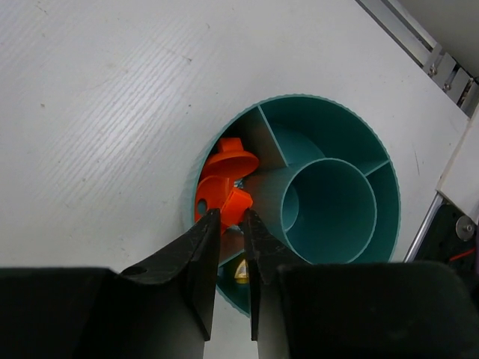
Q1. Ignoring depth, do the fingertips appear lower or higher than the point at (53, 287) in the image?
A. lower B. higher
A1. B. higher

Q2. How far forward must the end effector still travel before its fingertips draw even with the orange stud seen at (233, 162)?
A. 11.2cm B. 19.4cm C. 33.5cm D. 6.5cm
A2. D. 6.5cm

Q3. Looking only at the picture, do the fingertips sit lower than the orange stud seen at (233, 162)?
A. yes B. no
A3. A. yes

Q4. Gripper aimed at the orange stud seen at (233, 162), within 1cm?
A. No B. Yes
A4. A. No

